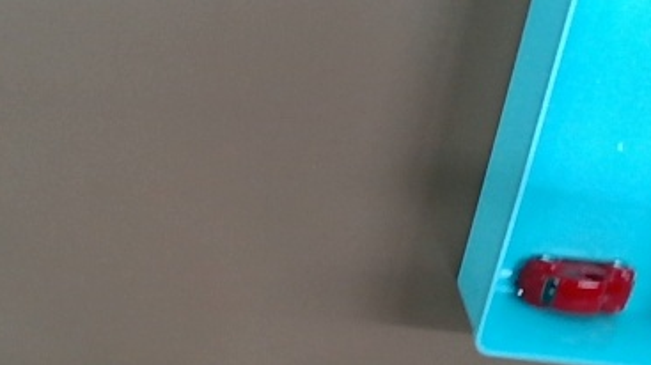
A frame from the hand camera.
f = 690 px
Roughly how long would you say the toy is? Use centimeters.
9.7 centimetres
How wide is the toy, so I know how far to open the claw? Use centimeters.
4.9 centimetres
